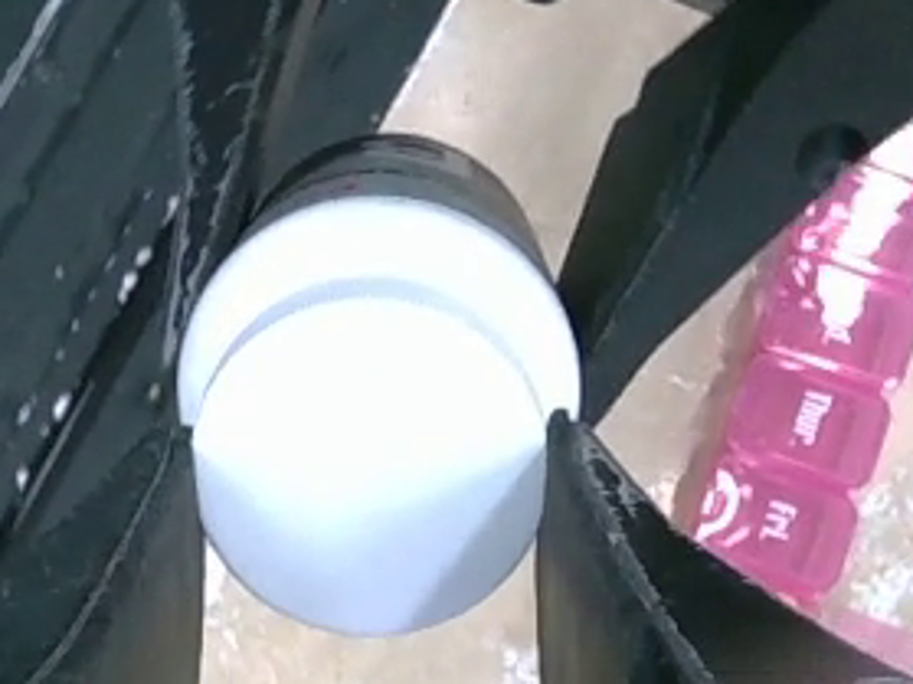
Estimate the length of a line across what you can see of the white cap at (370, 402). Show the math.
Real size ≈ 5.0 cm
Edges: (297, 618), (438, 206)
Size in pixels = √((438 − 297)² + (618 − 206)²) = 435 px
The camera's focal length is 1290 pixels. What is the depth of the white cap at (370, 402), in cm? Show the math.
Distance = focal length × real size / size in pixels = 1290 × 5.0 / 435 = 14.8 cm
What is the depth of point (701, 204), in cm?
16.2
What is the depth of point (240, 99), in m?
0.164
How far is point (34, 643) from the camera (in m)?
0.083
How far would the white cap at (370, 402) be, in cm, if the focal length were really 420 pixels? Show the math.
Distance = focal length × real size / size in pixels = 420 × 5.0 / 435 = 4.8 cm
